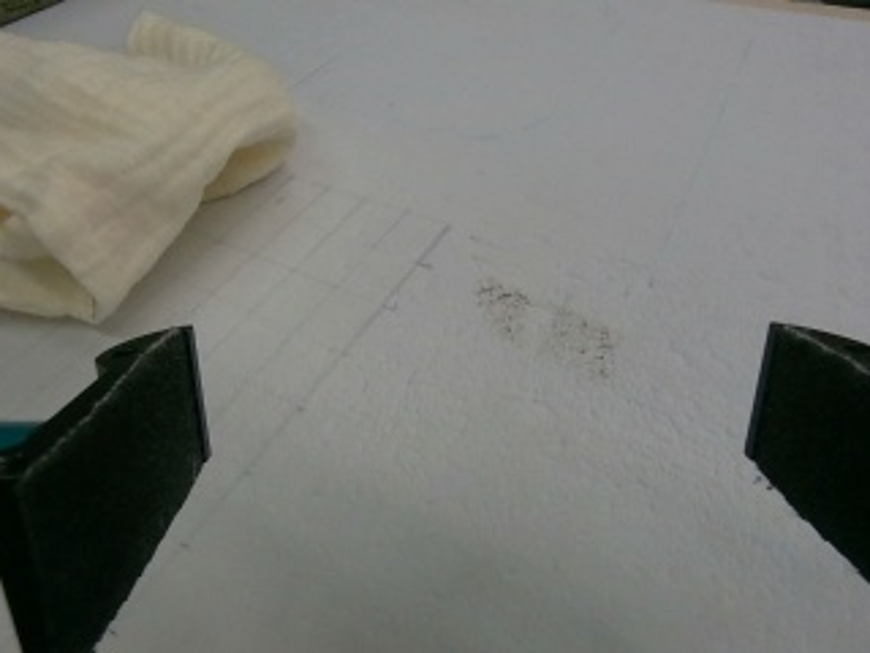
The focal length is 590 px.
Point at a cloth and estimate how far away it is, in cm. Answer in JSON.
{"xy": [96, 148], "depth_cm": 18.3}
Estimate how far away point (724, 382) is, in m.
0.17
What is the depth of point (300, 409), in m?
0.18
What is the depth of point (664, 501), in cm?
15.1
